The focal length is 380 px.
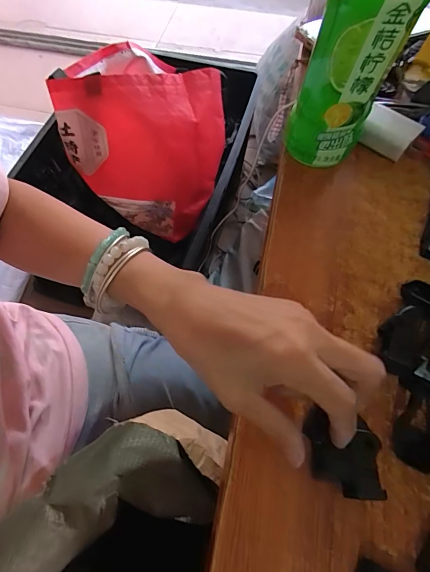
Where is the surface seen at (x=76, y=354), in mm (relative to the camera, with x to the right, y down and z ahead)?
(-143, 68, 376)

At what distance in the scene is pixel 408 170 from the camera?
0.375 meters

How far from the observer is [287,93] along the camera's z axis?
474mm

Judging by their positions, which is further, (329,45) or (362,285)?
(362,285)

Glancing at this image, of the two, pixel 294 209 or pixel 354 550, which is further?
pixel 294 209

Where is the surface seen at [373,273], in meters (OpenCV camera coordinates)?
(0.123, -0.012, 0.324)

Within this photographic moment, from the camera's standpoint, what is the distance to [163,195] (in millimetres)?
641

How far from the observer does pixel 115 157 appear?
58.6cm

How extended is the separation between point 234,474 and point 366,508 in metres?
0.078

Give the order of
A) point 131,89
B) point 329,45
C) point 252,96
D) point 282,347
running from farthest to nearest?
1. point 252,96
2. point 131,89
3. point 329,45
4. point 282,347

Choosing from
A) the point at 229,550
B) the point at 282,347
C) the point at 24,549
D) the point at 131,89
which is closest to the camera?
the point at 282,347

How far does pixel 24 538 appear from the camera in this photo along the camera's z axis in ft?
1.002

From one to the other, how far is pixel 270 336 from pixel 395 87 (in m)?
0.371

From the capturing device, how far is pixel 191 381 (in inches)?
16.77

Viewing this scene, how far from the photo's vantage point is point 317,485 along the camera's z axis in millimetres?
248

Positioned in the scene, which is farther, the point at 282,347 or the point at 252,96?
the point at 252,96

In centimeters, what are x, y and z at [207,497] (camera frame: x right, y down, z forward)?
(-1.2, 22.3, 42.2)

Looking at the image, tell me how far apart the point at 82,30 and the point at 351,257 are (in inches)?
67.90

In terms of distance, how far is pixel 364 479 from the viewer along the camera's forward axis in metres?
0.237

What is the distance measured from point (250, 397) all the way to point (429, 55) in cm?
41.9

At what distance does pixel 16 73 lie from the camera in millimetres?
1413

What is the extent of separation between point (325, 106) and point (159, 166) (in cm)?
34.9

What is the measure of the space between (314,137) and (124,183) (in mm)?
373
